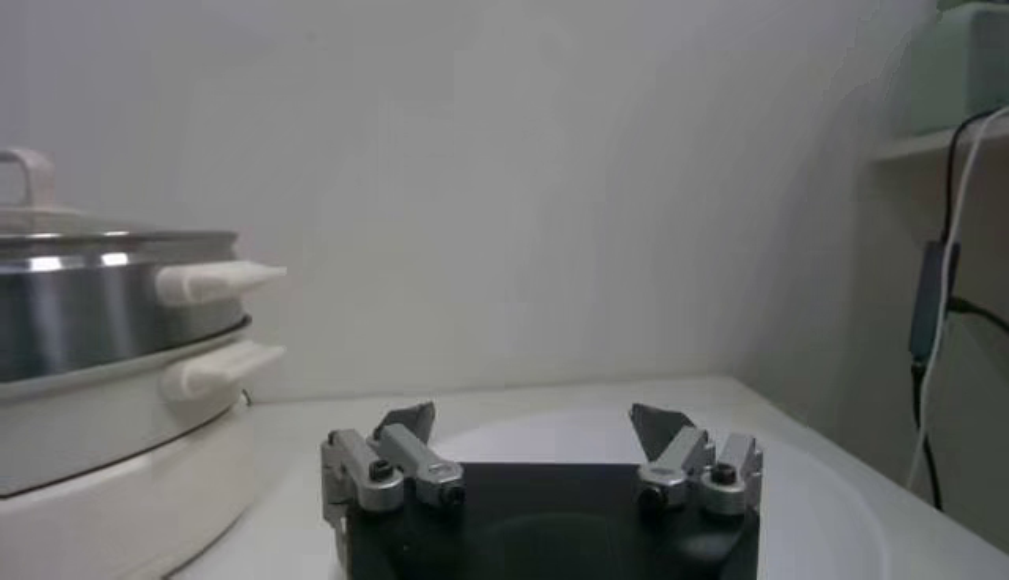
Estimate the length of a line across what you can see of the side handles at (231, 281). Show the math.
True size: about 7.6 cm
Edges: (156, 288), (277, 278)
Size in the image = sqrt((277 - 156)^2 + (288 - 278)^2) = 121 px
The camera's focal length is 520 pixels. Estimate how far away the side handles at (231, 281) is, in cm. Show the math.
Distance = focal length * true size / size in the image = 520 * 7.6 / 121 = 32.7 cm
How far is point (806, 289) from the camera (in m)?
0.67
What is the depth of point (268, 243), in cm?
63.3
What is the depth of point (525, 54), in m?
0.61
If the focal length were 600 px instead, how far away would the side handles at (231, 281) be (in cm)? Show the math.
Distance = focal length * true size / size in the image = 600 * 7.6 / 121 = 37.7 cm
